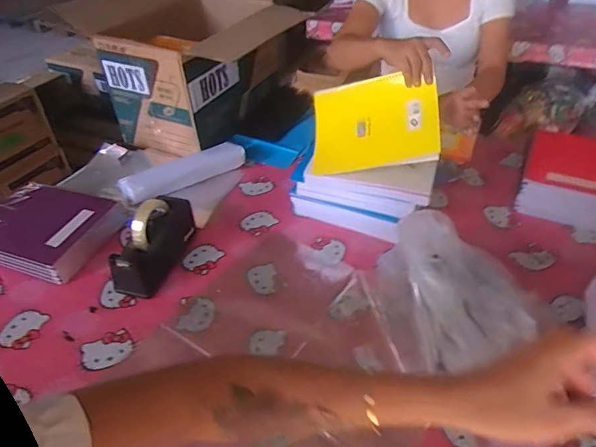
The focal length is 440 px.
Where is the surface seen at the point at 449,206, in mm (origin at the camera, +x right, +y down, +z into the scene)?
(359, -40, 1050)

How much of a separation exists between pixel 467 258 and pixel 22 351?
30.21 inches

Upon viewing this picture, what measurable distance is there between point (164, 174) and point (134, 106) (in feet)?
0.94

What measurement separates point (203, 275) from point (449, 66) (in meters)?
0.86

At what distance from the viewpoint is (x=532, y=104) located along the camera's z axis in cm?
224.2

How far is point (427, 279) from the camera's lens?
2.226 feet

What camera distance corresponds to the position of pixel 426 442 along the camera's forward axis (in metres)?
0.62

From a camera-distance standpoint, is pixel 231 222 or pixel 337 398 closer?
pixel 337 398

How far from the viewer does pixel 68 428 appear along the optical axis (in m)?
0.29

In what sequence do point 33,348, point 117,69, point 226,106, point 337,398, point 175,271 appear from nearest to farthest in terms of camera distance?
1. point 337,398
2. point 33,348
3. point 175,271
4. point 117,69
5. point 226,106

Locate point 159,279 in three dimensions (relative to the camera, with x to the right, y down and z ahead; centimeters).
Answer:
(-27.6, 11.1, 89.1)

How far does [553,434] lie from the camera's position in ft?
1.04

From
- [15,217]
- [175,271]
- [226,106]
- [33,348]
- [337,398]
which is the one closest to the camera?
[337,398]

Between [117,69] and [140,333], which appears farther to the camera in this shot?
[117,69]

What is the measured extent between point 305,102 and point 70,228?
902 mm

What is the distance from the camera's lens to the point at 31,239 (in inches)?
36.54

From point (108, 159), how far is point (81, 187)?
0.345 ft

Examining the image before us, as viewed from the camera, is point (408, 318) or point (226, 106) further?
point (226, 106)

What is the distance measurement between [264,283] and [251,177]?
39.7 centimetres

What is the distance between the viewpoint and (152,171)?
1049mm

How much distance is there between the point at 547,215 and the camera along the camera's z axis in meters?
0.99

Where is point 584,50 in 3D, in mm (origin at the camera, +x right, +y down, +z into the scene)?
(1233, -742, 1896)

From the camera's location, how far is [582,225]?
3.158 feet
